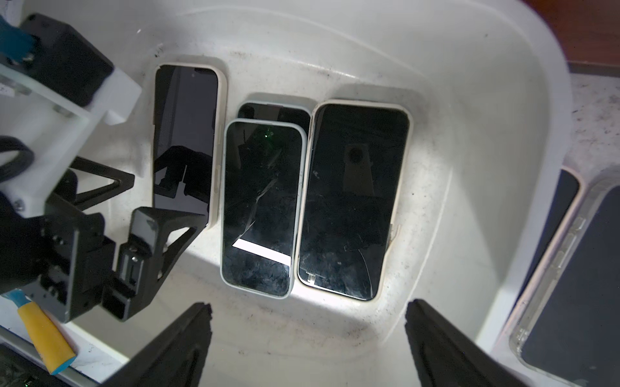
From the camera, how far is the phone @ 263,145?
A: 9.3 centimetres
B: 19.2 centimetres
B: 19.2 centimetres
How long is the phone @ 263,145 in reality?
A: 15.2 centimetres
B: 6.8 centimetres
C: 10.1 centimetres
A: 15.2 centimetres
